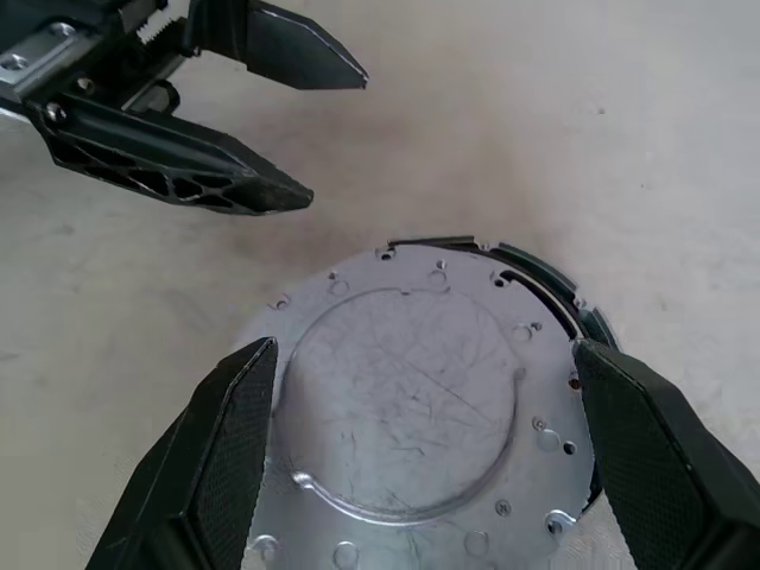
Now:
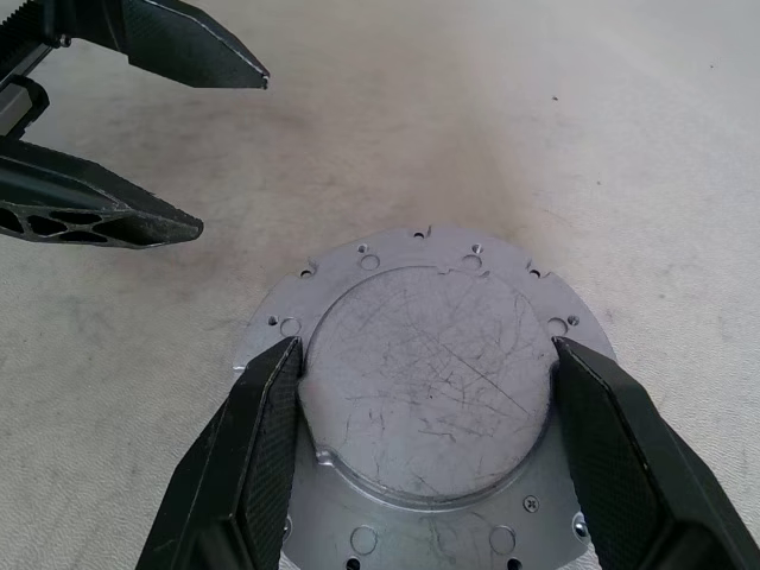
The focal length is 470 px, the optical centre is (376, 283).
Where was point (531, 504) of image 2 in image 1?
moved
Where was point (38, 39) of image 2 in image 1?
[177, 50]
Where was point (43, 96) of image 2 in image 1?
[176, 98]
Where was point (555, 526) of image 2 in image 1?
moved
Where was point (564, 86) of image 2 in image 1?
[644, 103]
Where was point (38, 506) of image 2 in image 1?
hidden
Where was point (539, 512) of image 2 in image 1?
moved
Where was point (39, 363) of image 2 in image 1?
[151, 339]
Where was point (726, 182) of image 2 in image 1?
out of view
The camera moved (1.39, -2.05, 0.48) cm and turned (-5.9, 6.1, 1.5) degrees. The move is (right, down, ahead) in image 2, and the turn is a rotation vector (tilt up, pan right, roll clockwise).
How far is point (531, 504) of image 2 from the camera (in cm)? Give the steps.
In image 1: it moved, so can't triangulate
Depth by eye ~ 8.8 cm
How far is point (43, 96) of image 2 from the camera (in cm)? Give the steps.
In image 1: (176, 98)
Lens distortion: small
Without the rotation = (176, 98) rotated by (5.9, -6.1, -1.5) degrees = (96, 34)
Shift in y = 34 - 96 = -62 px
Pixels from centre = 34 - 283 = -249 px
Depth = (focal length * move down - pixels from centre * move ahead) / shift = (470 * (-2.05) - (-249) * 0.48) / (-62) = (-963.5 - (-119.52)) / (-62) = -843.98 / (-62) = 13.6 cm
